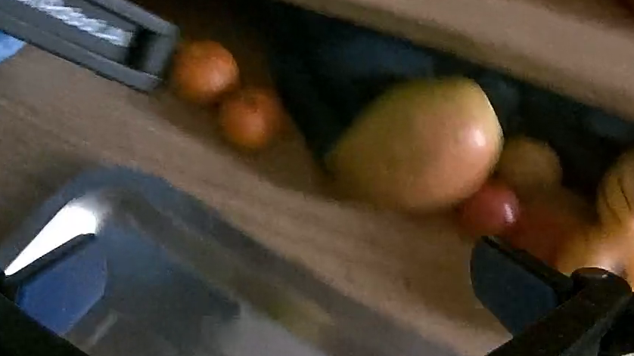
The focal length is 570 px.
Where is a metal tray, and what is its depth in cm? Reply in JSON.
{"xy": [160, 263], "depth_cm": 22.4}
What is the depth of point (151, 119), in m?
0.275
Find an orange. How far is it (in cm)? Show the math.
Location: (205, 70)
Edge pixels: (198, 104), (212, 40)
Apparent size = sqrt((212 - 198)^2 + (104 - 40)^2) = 66 px
Real size: about 3.2 cm
Depth = focal length * real size / apparent size = 570 * 3.2 / 66 = 27.6 cm
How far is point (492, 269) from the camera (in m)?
0.114
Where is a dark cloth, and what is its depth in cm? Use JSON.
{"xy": [357, 52], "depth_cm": 24.6}
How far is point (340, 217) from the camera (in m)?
0.239
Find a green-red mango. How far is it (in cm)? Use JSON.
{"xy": [418, 147], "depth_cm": 21.2}
